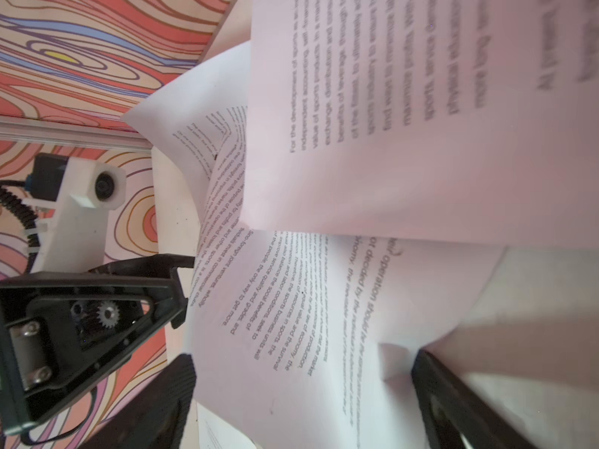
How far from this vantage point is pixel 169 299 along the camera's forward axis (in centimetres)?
14.4

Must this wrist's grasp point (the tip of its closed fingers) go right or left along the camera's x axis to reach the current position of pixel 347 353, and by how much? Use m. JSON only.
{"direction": "right", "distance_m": 0.023}

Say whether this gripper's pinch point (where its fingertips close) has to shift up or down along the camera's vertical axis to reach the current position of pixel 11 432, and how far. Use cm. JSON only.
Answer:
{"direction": "down", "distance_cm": 4.3}

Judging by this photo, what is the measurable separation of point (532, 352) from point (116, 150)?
74.6cm

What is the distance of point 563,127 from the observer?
0.206ft

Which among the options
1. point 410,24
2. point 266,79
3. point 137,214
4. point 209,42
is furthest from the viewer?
point 137,214

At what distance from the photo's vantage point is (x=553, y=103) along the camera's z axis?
6.4 cm

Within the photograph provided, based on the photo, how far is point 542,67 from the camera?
0.065 m

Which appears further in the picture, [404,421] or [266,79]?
[266,79]

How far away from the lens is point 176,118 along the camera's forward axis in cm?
21.3

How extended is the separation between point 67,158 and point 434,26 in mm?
234

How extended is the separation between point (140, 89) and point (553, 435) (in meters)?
0.538

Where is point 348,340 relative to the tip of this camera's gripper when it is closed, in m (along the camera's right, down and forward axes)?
(0.023, 0.001, 0.025)

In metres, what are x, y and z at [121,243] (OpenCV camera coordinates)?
(-0.422, 0.041, 0.602)

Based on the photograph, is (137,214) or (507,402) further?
(137,214)

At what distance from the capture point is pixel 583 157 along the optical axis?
0.061 meters

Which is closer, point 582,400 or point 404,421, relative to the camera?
point 582,400

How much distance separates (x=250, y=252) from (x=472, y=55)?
13.2cm

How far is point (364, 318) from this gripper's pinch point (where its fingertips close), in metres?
0.035

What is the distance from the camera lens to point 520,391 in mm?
73

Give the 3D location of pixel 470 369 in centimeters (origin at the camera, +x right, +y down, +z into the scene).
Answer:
(5.7, 4.6, 8.4)

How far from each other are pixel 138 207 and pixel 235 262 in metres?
0.588

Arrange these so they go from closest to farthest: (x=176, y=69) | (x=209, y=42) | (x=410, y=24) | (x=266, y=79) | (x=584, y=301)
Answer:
(x=584, y=301)
(x=410, y=24)
(x=266, y=79)
(x=209, y=42)
(x=176, y=69)

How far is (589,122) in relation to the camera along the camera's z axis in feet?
0.195

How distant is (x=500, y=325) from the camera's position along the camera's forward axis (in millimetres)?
76

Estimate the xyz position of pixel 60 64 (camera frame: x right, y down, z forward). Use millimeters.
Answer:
(-324, -204, 344)
